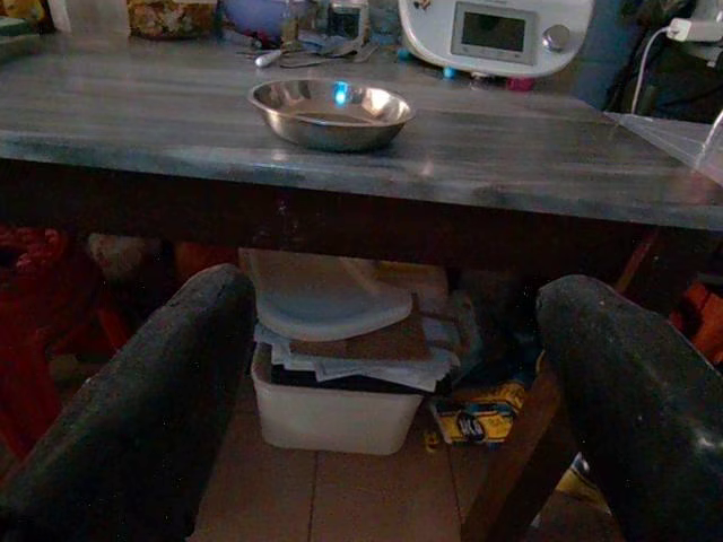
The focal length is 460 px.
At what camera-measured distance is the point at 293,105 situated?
1.366ft

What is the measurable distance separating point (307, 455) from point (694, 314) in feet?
2.524

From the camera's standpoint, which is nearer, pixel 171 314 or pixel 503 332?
pixel 171 314

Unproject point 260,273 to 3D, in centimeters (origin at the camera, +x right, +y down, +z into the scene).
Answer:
(-19.5, 2.0, 88.7)

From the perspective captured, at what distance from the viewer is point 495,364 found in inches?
35.00

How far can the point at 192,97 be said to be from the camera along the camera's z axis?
17.47 inches

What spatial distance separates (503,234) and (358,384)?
46.4 centimetres

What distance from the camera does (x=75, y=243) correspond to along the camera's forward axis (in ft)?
2.148

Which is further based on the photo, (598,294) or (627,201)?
(627,201)

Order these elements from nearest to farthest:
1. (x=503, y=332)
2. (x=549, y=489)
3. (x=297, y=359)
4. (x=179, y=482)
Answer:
(x=179, y=482)
(x=549, y=489)
(x=297, y=359)
(x=503, y=332)

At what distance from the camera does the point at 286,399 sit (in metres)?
0.788

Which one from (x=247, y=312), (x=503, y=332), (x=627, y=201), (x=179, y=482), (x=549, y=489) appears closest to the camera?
(x=179, y=482)

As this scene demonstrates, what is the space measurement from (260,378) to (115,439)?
0.750m

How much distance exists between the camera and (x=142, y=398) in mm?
61

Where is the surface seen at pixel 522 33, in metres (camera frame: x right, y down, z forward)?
(0.235, -0.335, 0.664)

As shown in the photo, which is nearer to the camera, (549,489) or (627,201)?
(627,201)

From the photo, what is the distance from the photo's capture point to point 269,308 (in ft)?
2.662

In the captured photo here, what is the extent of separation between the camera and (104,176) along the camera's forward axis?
0.354 m

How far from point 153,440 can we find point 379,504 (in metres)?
0.872

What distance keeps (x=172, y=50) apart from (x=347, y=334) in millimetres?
513

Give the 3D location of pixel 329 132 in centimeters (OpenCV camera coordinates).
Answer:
(-2.4, -10.0, 35.0)

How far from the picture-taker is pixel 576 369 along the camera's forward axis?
0.084 metres

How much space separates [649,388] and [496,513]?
694 mm
